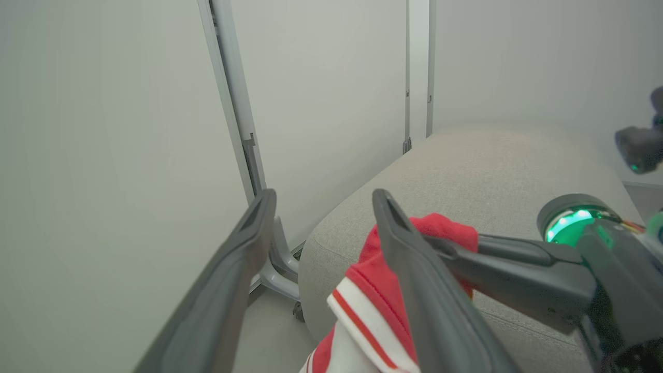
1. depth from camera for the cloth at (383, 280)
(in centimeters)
11.4 centimeters
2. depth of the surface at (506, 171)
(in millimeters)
563 millimeters
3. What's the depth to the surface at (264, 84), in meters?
0.672 meters
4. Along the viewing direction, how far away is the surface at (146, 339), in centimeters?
51.0 centimeters
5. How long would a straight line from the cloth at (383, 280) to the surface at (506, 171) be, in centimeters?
58.5 centimeters
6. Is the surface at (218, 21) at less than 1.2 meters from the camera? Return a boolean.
true
